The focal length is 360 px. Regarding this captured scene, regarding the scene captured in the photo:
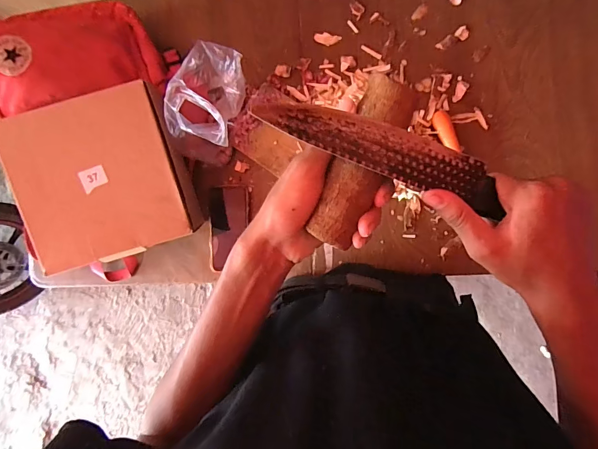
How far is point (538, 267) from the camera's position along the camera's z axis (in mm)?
262

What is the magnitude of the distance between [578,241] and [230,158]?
1.864ft

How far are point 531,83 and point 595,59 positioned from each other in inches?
4.20

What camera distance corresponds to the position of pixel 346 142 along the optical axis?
247mm

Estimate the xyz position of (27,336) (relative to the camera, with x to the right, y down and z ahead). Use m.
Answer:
(-1.204, 0.493, 1.601)

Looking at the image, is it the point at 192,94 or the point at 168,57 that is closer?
the point at 192,94

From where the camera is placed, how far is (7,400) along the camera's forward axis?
163.0 centimetres

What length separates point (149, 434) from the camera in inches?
12.67

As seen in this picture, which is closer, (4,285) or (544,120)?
(544,120)

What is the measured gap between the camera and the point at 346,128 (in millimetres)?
246

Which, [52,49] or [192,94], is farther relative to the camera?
[52,49]

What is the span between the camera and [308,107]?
23.7 cm

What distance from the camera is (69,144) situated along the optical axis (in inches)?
22.53

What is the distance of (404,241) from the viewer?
66.1 cm

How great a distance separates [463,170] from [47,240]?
2.070 ft

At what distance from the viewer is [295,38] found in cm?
70.0

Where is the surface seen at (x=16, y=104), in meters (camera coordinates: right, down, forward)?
(-0.499, -0.213, 0.632)

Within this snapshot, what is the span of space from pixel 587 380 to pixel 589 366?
0.01 metres

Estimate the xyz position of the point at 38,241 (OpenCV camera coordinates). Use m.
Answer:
(-0.427, 0.028, 0.590)

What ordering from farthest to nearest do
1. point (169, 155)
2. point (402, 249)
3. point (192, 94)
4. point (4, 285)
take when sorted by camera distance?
point (4, 285) > point (402, 249) > point (169, 155) > point (192, 94)

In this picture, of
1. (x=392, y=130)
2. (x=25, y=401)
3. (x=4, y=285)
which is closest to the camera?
(x=392, y=130)

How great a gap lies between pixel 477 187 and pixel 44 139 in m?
0.61

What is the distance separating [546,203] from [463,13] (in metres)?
0.55
